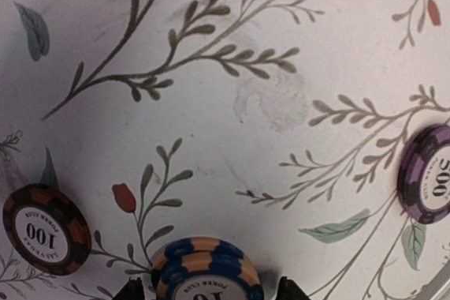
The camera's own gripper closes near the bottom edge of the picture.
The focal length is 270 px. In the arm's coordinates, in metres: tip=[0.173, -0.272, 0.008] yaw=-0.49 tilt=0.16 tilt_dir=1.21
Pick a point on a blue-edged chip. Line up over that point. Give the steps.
Blue-edged chip: pixel (209, 292)
Spot straight below the gripper: (210, 292)
Error right in the image ≈ 0.000 m
Error up in the image ≈ 0.004 m
Image right, in the arm's axes = (cos(yaw), sin(yaw)) = (cos(-0.49), sin(-0.49)) = (0.882, -0.471)
Image up, in the arm's axes = (-sin(yaw), cos(yaw)) = (0.471, 0.882)
Move = error right * image right + error up * image up = 0.000 * (0.882, -0.471) + 0.004 * (0.471, 0.882) = (0.002, 0.004) m
New position = tip + move = (0.173, -0.272) + (0.002, 0.004) = (0.175, -0.268) m
Distance to move = sqrt(0.002^2 + 0.004^2) = 0.004 m
Lined up before moving (within 0.02 m)? 0.004 < 0.02, so yes
